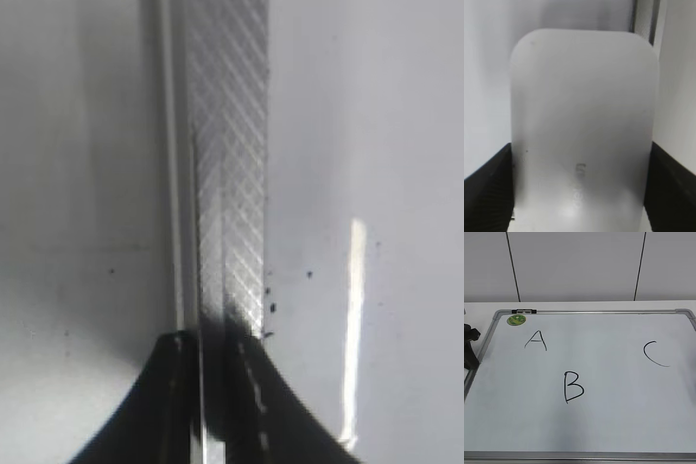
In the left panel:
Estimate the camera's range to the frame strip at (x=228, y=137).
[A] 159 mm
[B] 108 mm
[B]
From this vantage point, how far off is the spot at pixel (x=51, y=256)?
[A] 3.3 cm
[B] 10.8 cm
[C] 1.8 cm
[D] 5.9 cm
[B]
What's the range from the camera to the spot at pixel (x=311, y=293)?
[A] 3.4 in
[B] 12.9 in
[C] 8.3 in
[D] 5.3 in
[D]
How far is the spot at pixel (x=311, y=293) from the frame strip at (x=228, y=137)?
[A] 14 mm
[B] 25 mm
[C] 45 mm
[C]
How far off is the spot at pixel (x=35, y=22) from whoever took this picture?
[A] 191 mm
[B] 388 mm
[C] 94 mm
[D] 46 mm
[C]
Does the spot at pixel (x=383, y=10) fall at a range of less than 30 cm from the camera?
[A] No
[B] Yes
[B]
